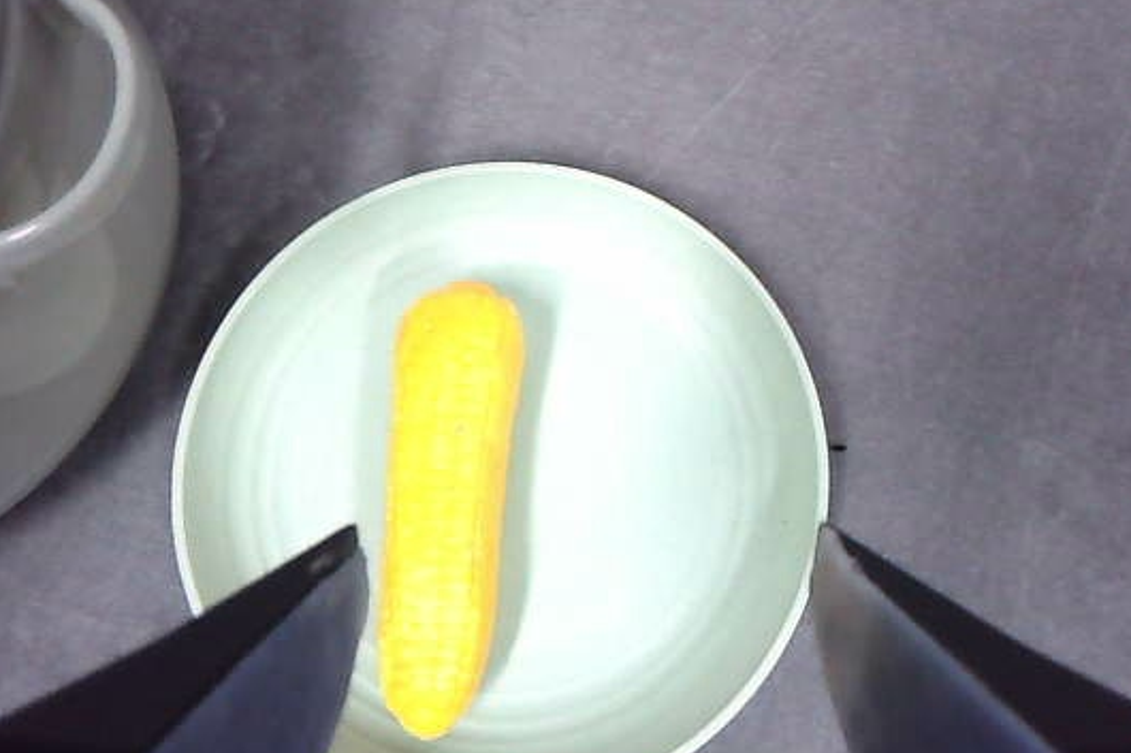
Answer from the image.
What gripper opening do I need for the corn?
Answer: 0.034 meters
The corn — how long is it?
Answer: 0.134 meters
